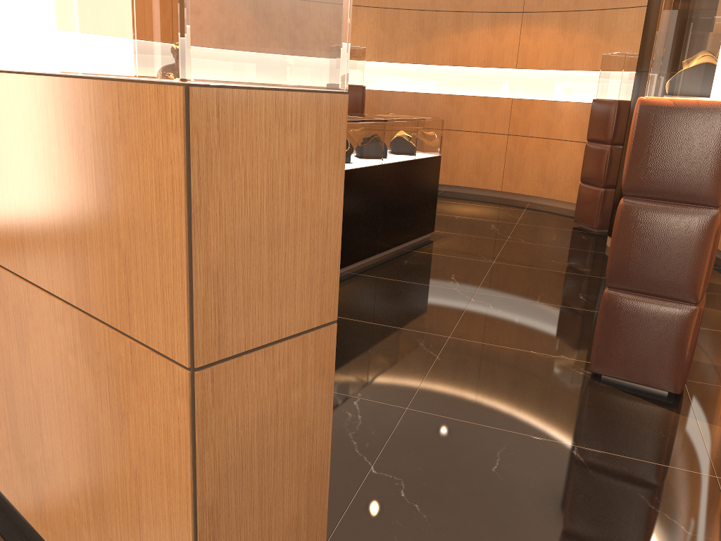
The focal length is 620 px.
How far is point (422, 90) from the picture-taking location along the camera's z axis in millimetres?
9380

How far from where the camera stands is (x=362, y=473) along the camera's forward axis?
2.47 m

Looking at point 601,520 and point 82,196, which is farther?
point 601,520

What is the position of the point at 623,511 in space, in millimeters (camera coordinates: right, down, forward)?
(984, 899, 2335)

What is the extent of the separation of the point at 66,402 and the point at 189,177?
838 millimetres

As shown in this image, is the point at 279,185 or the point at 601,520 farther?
the point at 601,520

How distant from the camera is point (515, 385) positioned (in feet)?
10.8

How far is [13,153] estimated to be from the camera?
1.52 metres

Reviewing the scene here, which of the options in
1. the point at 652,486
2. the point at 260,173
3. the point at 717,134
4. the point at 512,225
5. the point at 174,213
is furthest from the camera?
the point at 512,225

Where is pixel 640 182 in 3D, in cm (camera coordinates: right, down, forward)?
(139, -43, 309)

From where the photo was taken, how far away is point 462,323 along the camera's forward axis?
4146 mm

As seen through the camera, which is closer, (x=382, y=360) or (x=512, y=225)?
(x=382, y=360)

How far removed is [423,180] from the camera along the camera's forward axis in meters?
6.11

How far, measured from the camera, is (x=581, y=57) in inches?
325

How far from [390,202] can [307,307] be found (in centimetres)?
428

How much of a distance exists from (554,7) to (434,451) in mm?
7541

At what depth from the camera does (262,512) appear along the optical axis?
4.63 ft

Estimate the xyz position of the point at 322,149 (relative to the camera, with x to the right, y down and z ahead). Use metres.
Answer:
(-0.08, -0.25, 1.30)

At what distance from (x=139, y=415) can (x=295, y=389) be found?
1.10ft

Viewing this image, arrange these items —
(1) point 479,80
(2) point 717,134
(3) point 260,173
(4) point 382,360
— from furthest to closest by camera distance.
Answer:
(1) point 479,80 → (4) point 382,360 → (2) point 717,134 → (3) point 260,173

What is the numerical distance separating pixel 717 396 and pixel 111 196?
327 centimetres

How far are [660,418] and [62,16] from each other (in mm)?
2998

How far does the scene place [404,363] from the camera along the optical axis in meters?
3.49
